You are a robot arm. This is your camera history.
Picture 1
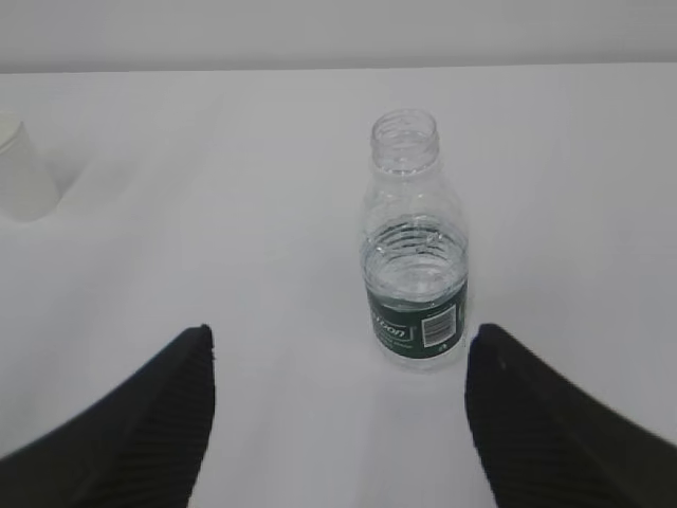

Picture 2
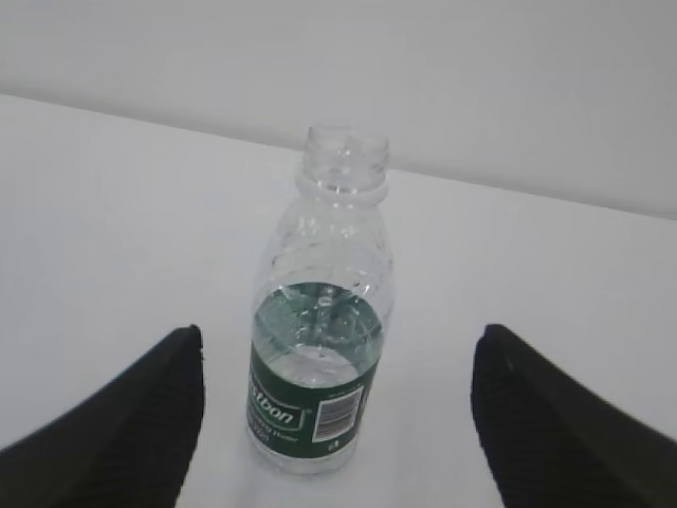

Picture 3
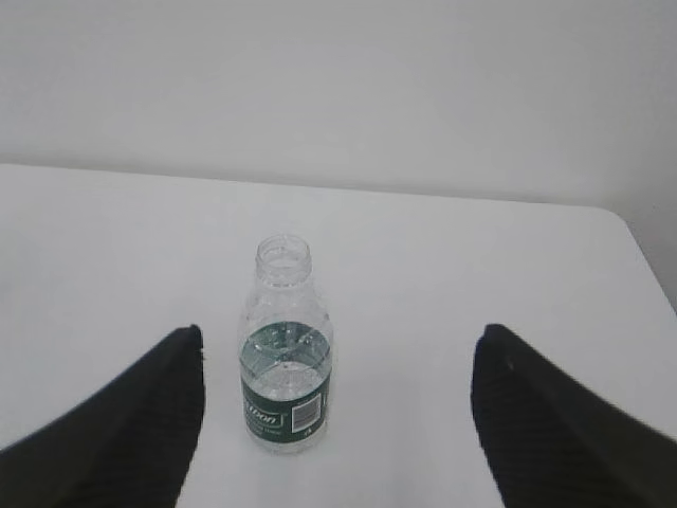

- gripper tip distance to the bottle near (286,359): 18.6 centimeters.
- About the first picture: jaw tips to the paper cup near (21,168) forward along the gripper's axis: 34.2 centimeters.
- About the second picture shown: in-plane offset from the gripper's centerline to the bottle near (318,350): Left: 0.5 centimeters, then down: 5.0 centimeters.
